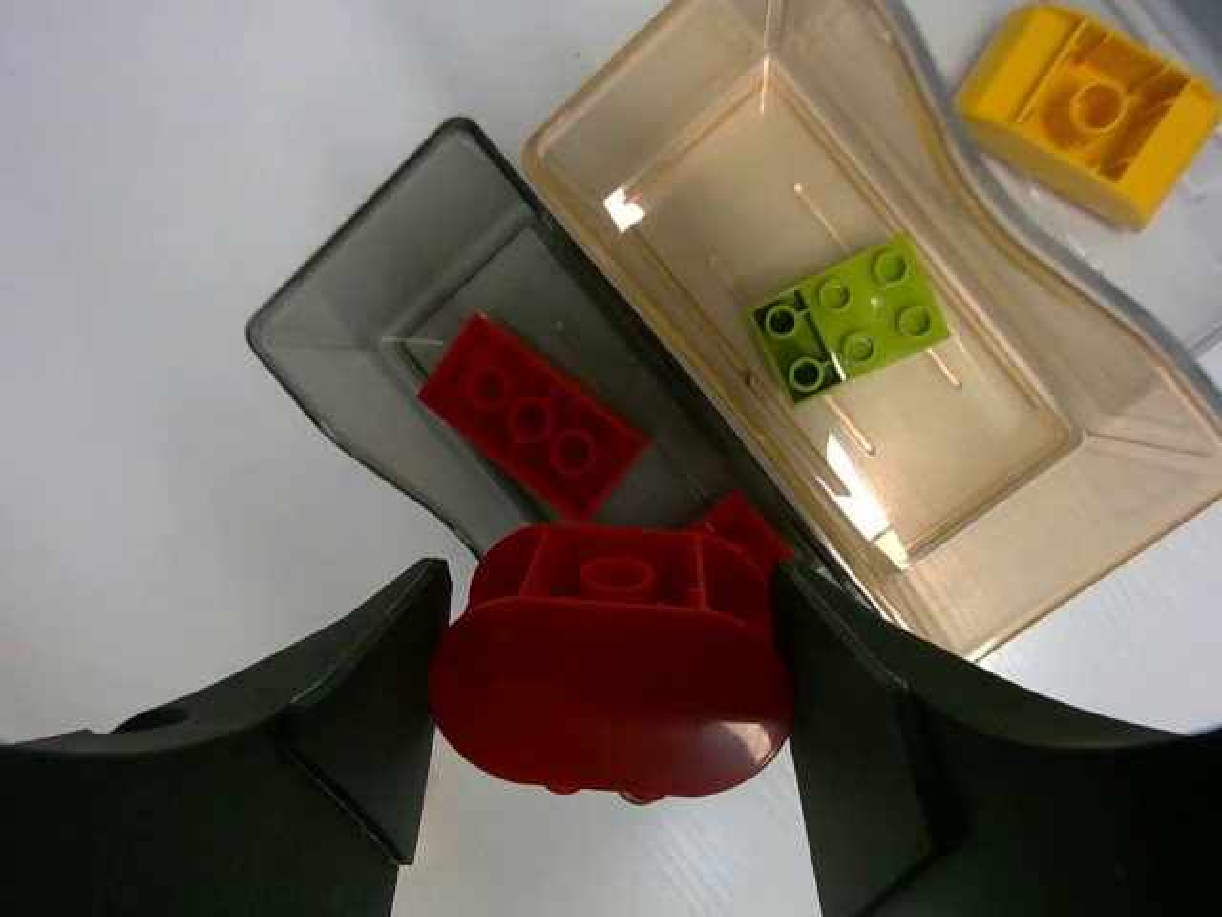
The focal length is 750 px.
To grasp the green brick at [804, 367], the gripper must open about 0.6 inches.
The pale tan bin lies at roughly 8.9 inches from the camera.
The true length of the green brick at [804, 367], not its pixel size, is 1.1 inches.
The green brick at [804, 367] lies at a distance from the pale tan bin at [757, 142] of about 2.8 inches.
